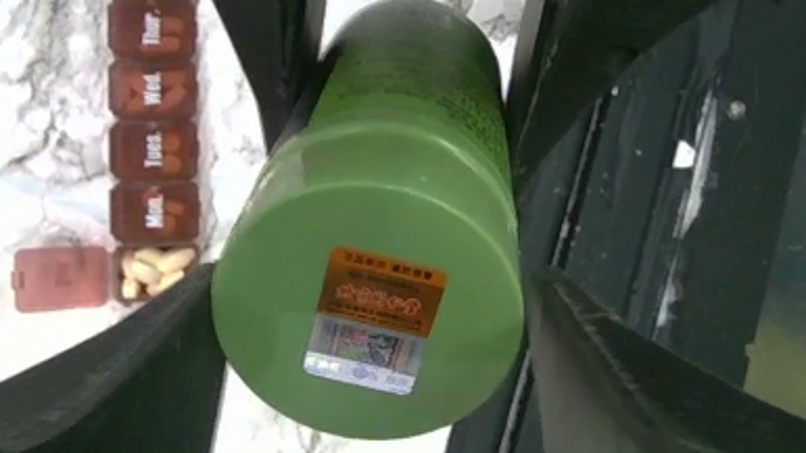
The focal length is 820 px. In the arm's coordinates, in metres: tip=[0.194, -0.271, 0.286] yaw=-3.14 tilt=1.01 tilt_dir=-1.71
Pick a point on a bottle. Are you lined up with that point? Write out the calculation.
Bottle: at (370, 307)
Where the gripper would land, going straight down: (379, 286)
Gap right in the image ≈ -0.004 m
Gap up in the image ≈ -0.003 m
Image right, in the arm's axes = (cos(yaw), sin(yaw)) = (cos(-3.14), sin(-3.14)) = (-1.000, -0.002)
Image up, in the arm's axes = (-sin(yaw), cos(yaw)) = (0.002, -1.000)
Move = gap right · image right + gap up · image up = -0.004 · (-1.000, -0.002) + (-0.003) · (0.002, -1.000) = (0.004, 0.003) m
Goal = tip + move = (0.194, -0.271) + (0.004, 0.003) = (0.198, -0.268) m
Length of the move = √(0.004² + 0.003²) = 0.005 m
Lined up (within 0.02 m)? 0.005 < 0.02, so yes
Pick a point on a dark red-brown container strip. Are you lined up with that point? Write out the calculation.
Dark red-brown container strip: at (151, 213)
Where the gripper would land, going straight down: (379, 286)
Gap right in the image ≈ -0.062 m
Gap up in the image ≈ 0.033 m
Image right, in the arm's axes = (cos(yaw), sin(yaw)) = (cos(-3.14), sin(-3.14)) = (-1.000, -0.002)
Image up, in the arm's axes = (-sin(yaw), cos(yaw)) = (0.002, -1.000)
Move = gap right · image right + gap up · image up = -0.062 · (-1.000, -0.002) + 0.033 · (0.002, -1.000) = (0.062, -0.033) m
Goal = tip + move = (0.194, -0.271) + (0.062, -0.033) = (0.256, -0.304) m
Length of the move = √(0.062² + (-0.033)²) = 0.070 m
Lined up (within 0.02 m)? 0.070 ≥ 0.02, so no
